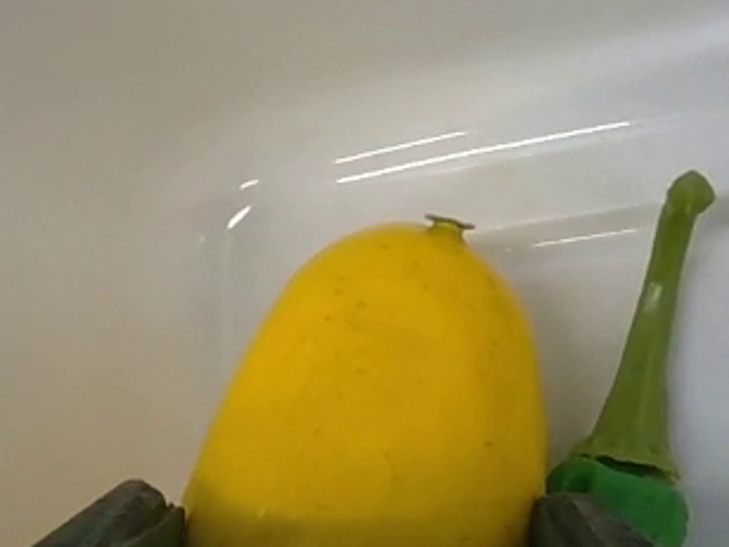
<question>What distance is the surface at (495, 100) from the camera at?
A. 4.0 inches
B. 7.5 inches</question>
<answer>B</answer>
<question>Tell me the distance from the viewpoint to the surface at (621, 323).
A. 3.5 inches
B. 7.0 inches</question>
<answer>B</answer>
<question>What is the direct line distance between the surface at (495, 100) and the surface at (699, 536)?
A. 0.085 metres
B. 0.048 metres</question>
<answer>A</answer>
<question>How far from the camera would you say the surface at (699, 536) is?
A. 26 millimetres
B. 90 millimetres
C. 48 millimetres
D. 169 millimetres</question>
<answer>D</answer>
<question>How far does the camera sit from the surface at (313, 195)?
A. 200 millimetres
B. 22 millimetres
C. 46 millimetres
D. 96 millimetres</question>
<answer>A</answer>
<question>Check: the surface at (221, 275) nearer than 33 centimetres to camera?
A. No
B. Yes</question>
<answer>B</answer>
